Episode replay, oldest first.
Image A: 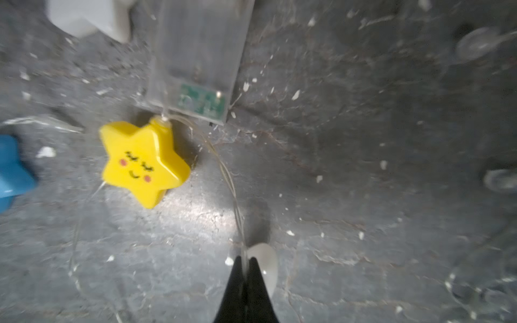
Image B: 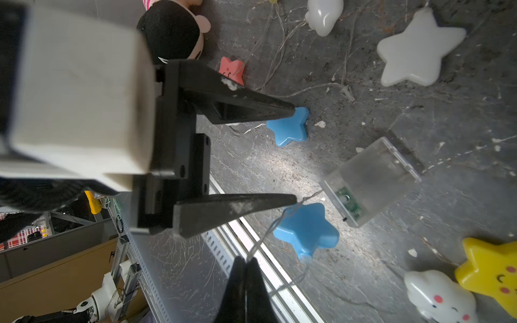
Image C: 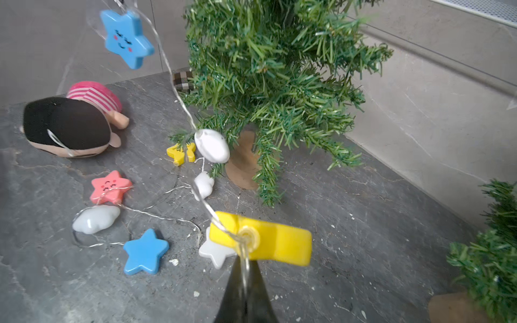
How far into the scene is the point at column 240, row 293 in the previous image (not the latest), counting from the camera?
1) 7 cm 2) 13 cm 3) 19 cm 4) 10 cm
1
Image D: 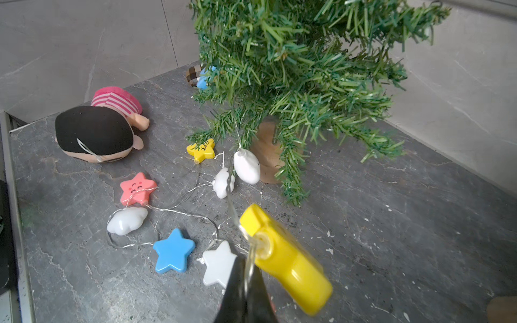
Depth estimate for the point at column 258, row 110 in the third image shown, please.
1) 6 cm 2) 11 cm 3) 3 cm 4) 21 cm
4
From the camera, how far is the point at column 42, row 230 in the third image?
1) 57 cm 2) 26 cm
2
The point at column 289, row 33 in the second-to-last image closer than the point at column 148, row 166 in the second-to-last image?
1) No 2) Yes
2
